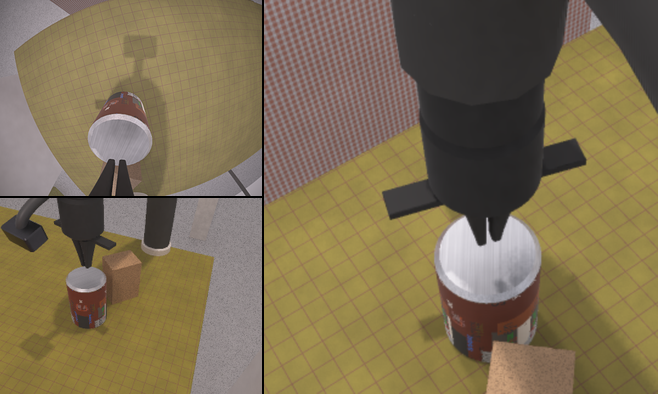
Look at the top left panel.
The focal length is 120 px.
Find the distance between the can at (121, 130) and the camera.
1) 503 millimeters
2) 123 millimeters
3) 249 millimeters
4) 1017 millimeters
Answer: 2
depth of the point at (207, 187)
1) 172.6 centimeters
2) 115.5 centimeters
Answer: 1
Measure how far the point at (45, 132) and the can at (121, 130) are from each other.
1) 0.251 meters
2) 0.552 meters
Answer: 1
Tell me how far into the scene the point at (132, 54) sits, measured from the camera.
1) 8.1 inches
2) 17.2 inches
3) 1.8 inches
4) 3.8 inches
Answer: 1
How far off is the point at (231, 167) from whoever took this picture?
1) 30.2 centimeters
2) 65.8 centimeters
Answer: 1
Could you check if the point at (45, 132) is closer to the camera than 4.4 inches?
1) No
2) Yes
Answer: 1
